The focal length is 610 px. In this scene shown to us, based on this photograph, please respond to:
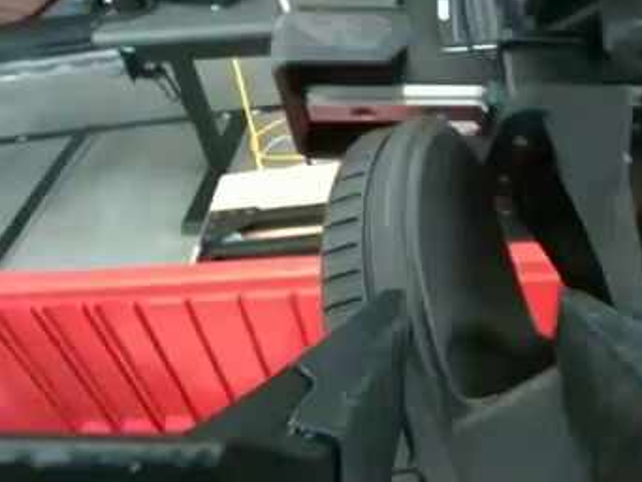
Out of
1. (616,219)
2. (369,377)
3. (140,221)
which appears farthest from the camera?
(140,221)

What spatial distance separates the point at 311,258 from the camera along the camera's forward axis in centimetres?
37.8

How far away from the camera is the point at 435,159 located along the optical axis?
0.12 meters

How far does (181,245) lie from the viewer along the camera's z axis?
78.61 inches

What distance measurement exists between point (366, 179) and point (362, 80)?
5.1cm

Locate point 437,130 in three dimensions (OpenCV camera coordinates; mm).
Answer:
(24, -23, 122)

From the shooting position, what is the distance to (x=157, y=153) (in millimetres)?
2435

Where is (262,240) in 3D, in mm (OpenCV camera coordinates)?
(-63, -2, 715)

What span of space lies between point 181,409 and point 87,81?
2885 millimetres

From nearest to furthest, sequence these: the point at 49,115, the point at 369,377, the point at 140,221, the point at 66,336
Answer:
the point at 369,377, the point at 66,336, the point at 140,221, the point at 49,115

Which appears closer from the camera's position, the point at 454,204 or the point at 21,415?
the point at 454,204

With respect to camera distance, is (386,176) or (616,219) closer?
(386,176)

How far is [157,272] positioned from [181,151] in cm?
209.3

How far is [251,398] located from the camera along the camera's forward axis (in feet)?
0.22

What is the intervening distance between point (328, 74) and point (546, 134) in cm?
5.7

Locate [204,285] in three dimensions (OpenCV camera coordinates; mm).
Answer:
(-67, 26, 380)

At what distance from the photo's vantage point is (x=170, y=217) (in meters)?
2.12

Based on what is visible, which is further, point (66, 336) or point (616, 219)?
point (66, 336)

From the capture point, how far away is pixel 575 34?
0.487ft

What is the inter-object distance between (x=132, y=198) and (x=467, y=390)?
2.25 m

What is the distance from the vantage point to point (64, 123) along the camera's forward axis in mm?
2758

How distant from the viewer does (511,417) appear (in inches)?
3.94

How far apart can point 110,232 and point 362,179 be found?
6.952ft
